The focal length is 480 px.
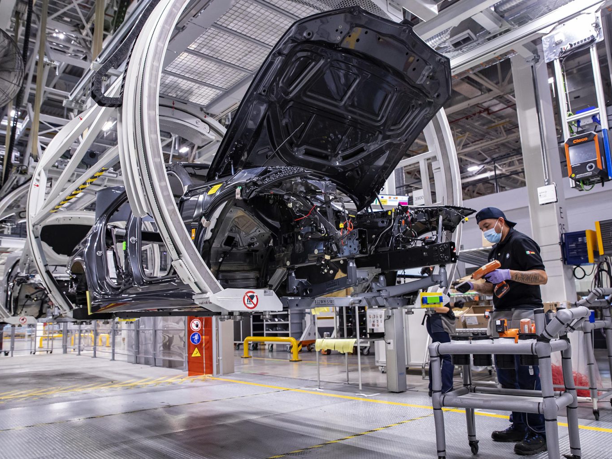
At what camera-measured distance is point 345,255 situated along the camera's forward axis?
3.25m

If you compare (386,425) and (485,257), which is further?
(485,257)

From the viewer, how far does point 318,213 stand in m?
3.06

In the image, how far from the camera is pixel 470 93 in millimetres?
11495

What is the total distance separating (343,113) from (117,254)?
2881mm

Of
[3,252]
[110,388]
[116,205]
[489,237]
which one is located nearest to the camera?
[489,237]

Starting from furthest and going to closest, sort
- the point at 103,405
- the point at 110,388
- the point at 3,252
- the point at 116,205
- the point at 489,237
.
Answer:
the point at 3,252, the point at 110,388, the point at 103,405, the point at 116,205, the point at 489,237

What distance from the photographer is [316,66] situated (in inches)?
128

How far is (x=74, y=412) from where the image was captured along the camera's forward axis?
18.5ft

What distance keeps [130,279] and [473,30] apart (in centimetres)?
455

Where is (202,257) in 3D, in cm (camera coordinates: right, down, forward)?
(-71, 19, 330)

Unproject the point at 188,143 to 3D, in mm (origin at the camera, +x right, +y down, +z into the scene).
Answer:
(-1747, -1280, 7153)

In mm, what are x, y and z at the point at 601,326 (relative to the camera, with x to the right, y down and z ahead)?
(2725, 892, 4348)

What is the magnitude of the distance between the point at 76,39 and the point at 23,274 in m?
4.03

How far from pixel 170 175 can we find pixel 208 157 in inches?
129

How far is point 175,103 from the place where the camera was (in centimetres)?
538

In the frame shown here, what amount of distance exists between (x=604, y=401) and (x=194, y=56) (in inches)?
223

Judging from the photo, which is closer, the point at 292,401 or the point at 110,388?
the point at 292,401

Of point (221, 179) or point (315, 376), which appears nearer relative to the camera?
point (221, 179)

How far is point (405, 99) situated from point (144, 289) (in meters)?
2.63

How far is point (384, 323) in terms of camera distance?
7.15 metres

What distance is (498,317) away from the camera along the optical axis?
12.6ft

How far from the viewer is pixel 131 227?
4658 mm
